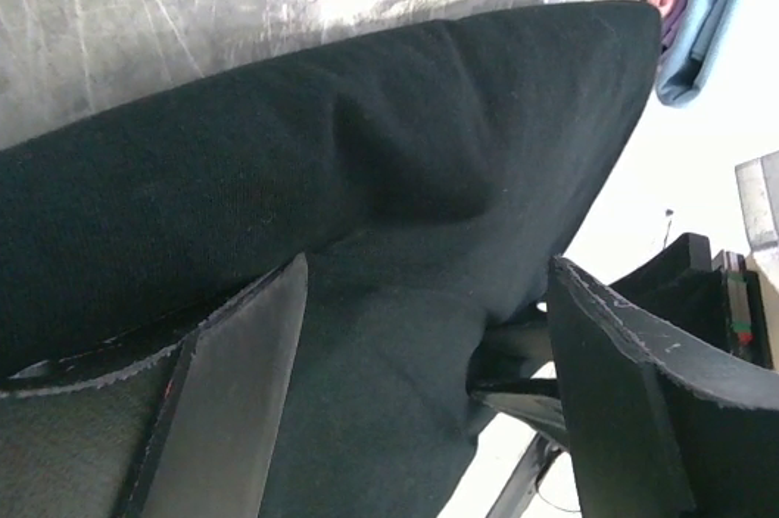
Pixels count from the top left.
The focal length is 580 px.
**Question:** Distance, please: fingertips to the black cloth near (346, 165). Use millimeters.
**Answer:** 33 mm from the fingertips.

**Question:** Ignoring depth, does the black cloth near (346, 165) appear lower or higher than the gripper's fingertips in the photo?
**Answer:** In the photo, the black cloth near (346, 165) appears higher than the gripper's fingertips.

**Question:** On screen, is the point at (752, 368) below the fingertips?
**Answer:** Yes.

